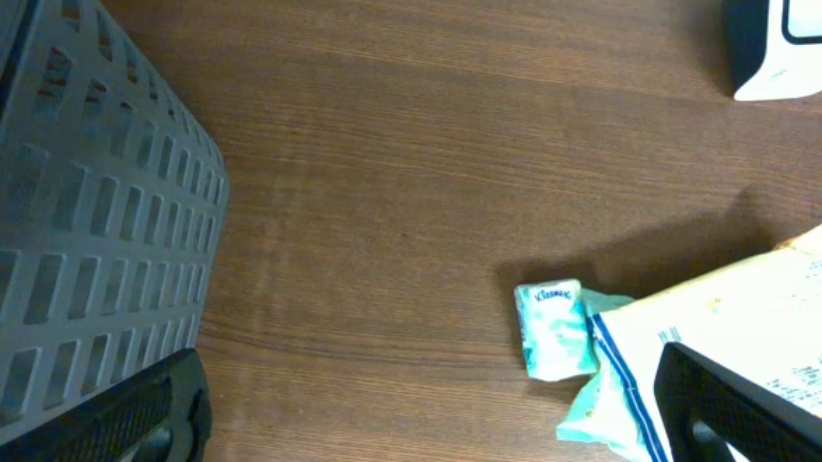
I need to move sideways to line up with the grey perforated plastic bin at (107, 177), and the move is 150 mm to the left.
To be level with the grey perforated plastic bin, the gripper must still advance 121 mm.
